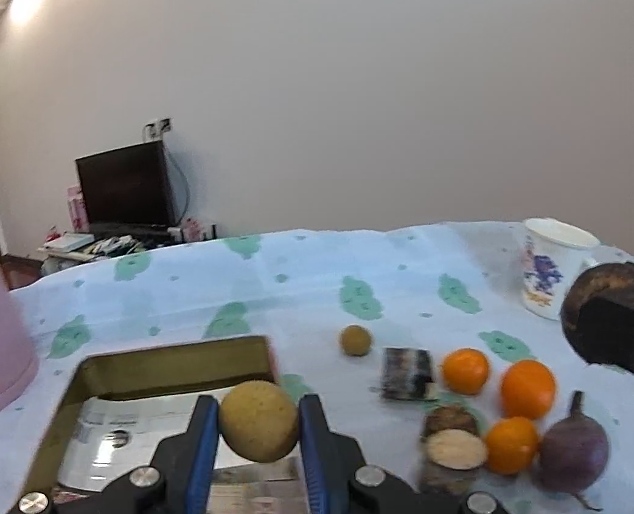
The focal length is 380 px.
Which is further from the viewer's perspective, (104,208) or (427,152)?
(104,208)

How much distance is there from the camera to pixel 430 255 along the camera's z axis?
1.457 feet

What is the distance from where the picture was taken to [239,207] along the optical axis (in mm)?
1659

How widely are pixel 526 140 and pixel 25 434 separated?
4.704ft

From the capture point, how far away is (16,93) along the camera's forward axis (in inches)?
84.80

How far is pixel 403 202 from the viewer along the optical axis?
1.37 m

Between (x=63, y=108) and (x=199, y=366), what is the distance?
2578 millimetres

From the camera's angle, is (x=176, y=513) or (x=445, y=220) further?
(x=445, y=220)

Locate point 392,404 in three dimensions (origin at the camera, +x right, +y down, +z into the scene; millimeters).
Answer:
(58, 106, 253)

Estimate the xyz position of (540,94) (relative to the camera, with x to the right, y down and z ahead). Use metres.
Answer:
(0.784, -0.583, 1.029)

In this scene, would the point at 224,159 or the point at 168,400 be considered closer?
the point at 168,400

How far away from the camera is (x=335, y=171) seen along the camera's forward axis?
4.709 ft

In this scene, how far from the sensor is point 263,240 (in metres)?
0.43

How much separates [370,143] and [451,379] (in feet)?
3.97

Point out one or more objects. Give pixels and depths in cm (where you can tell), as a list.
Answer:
- purple round fruit (574, 453)
- gold-rimmed tin box (178, 349): 25.2 cm
- small dark packet (409, 381): 24.2 cm
- small round tan fruit (258, 420): 9.9 cm
- white flowered mug (550, 267): 35.0 cm

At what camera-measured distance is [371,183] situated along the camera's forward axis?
1394mm

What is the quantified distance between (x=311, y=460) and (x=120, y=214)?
6.721 feet

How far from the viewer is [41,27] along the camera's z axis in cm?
180.5
